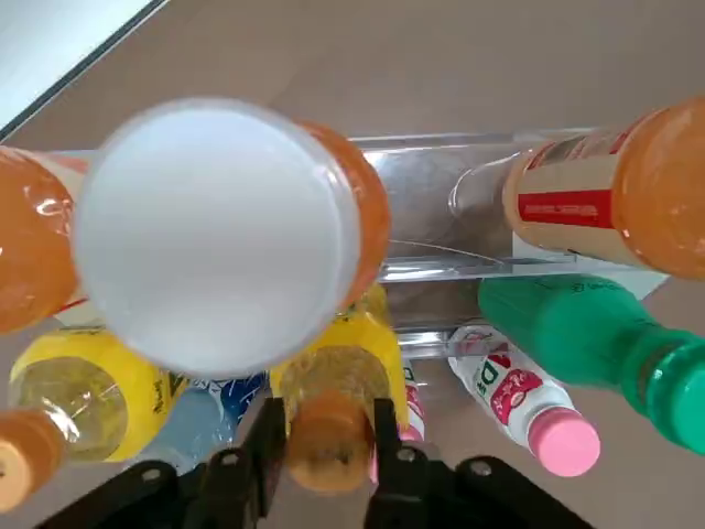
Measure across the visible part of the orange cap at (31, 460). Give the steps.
Actual span ≈ 2.7 cm
Edge pixels: (31, 410), (31, 493)
Apparent span = 493 - 410 = 83 px
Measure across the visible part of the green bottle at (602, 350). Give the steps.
Actual span ≈ 5.4 cm
Edge pixels: (584, 385), (633, 295)
Apparent span = sqrt((633 - 584)^2 + (385 - 295)^2) = 102 px
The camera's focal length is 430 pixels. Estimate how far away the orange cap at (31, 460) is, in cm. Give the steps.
Depth = focal length * actual span / apparent span = 430 * 2.7 / 83 = 14.0 cm
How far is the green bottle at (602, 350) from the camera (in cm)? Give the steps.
Depth = focal length * actual span / apparent span = 430 * 5.4 / 102 = 22.8 cm
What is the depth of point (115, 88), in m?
0.416
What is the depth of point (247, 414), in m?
0.384
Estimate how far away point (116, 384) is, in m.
0.180
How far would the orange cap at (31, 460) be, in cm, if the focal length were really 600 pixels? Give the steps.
Depth = focal length * actual span / apparent span = 600 * 2.7 / 83 = 19.5 cm
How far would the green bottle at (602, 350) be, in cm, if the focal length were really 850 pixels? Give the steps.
Depth = focal length * actual span / apparent span = 850 * 5.4 / 102 = 45.0 cm
